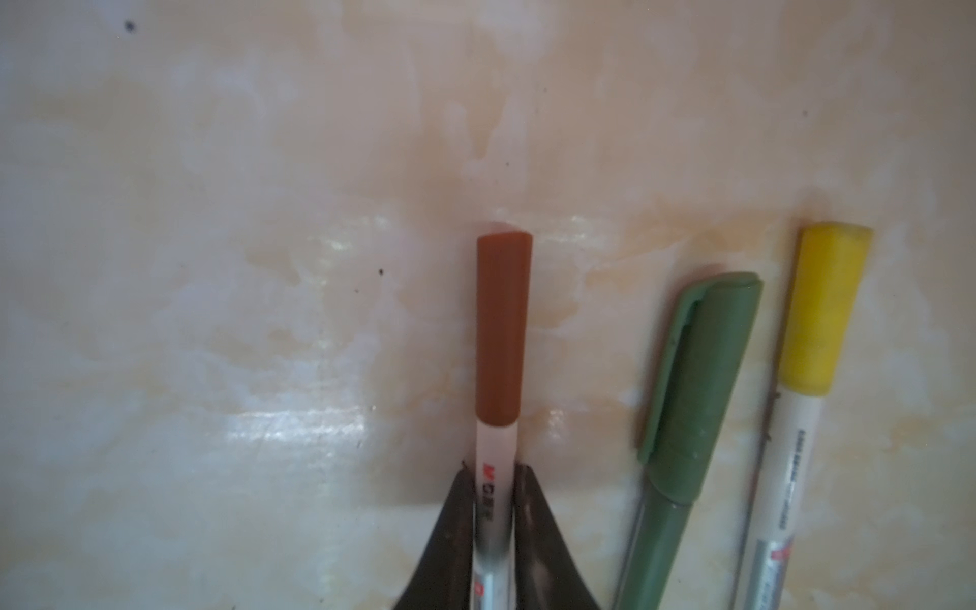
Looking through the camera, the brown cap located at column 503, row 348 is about 77 mm away.
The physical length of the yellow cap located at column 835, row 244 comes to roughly 42 mm.
